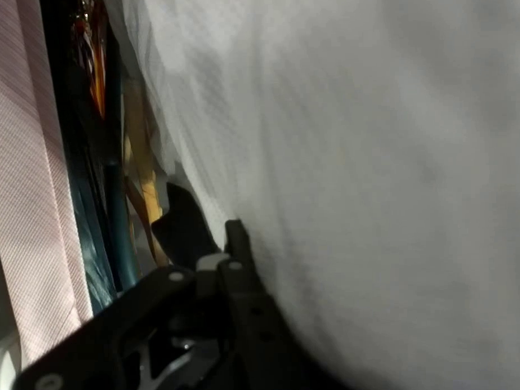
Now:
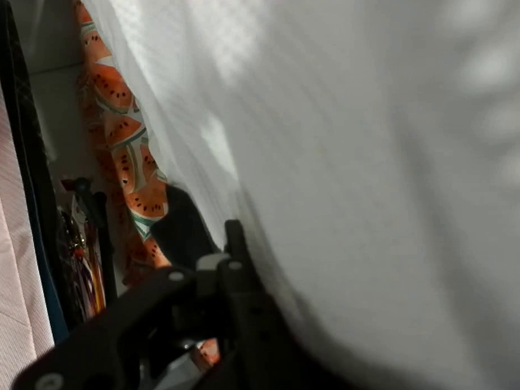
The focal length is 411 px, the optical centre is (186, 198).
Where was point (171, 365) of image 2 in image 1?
on the gripper
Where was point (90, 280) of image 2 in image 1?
[91, 63]
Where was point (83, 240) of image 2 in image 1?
[87, 17]
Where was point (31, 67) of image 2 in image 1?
out of view
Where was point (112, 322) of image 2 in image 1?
on the gripper
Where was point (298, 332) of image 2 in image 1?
on the gripper
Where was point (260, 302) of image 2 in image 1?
on the gripper
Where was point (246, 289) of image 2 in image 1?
on the gripper
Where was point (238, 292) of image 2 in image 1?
on the gripper
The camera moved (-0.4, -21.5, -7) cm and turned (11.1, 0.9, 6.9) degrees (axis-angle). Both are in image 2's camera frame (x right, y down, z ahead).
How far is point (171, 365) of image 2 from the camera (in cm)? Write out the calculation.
Match in image 1: it moves with the camera, so can't triangulate
Depth by eye ~ 11.8 cm
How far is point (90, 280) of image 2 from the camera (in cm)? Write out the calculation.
Match in image 1: (91, 63)
Lens distortion: small
Without the rotation = (91, 63) rotated by (-11.1, -0.9, -6.9) degrees = (78, 159)
Shift in y = 159 - 280 = -121 px
Pixels from centre = 159 - 198 = -39 px
Depth = (focal length * move down - pixels from centre * move ahead) / shift = (411 * (-21.5) - (-39) * (-7)) / (-121) = (-8836.5 - 273) / (-121) = -9109.5 / (-121) = 75.3 cm
